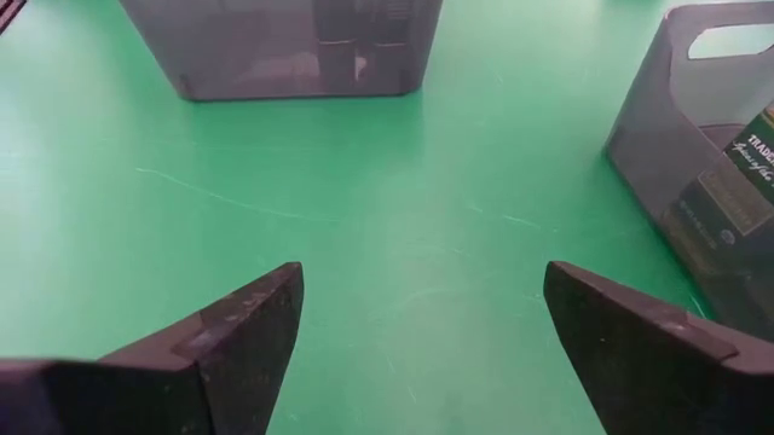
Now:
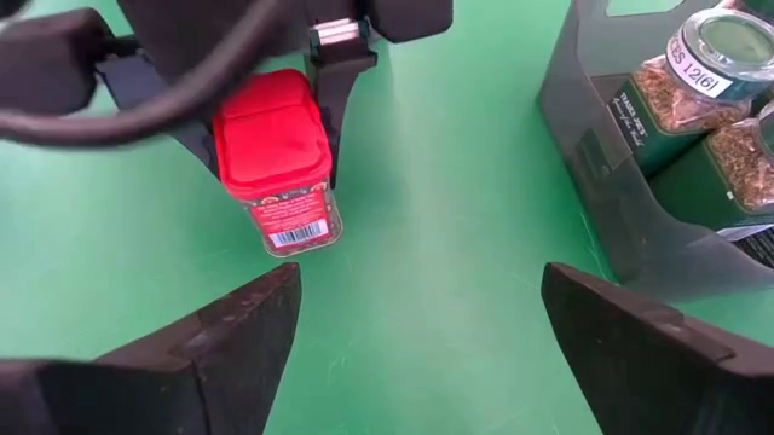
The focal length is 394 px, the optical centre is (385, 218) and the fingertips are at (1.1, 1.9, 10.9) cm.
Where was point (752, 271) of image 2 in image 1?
out of view
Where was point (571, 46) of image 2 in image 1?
[661, 80]
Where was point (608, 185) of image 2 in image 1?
[733, 257]
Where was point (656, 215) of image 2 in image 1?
out of view
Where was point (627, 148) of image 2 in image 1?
[766, 205]
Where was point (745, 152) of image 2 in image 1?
out of view
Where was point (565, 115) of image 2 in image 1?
[652, 171]
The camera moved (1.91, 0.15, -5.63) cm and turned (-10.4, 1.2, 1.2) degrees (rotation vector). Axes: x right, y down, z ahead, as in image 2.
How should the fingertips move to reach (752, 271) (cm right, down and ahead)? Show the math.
In image 1: out of view, so can't triangulate
Depth ≈ 16.9 cm
Right of the camera ≈ 16.0 cm
Down from the camera ≈ 2.3 cm
From the fingertips = (right, down, depth) - fingertips = (16.0, 2.3, 16.9) - (1.1, 1.9, 10.9) = (14.9, 0.4, 6.0) cm
Between the fingers? no
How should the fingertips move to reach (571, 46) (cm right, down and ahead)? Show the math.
In image 1: (661, 80)
Lens distortion: small
With the camera's turn undone = (661, 80) rotated by (10.4, -1.2, -1.2) degrees = (668, -10)
Parallax in x = 668 - 571 = 97 px
Pixels from centre = 668 - 385 = 283 px
Depth = (focal length · move right - pixels from centre · move ahead) / parallax = (394 · 1.91 - 283 · (-5.63)) / 97 = (752.54 - (-1593.29)) / 97 = 2345.83 / 97 = 24.2 cm
Right of the camera = (x - centre x) · depth / focal length = (571 - 385) · 24.2 / 394 = 11.4 cm
Down from the camera = (y - centre y) · depth / focal length = (46 - 218) · 24.2 / 394 = -10.6 cm
From the fingertips = (right, down, depth) - fingertips = (11.4, -10.6, 24.2) - (1.1, 1.9, 10.9) = (10.3, -12.5, 13.3) cm
Between the fingers? no
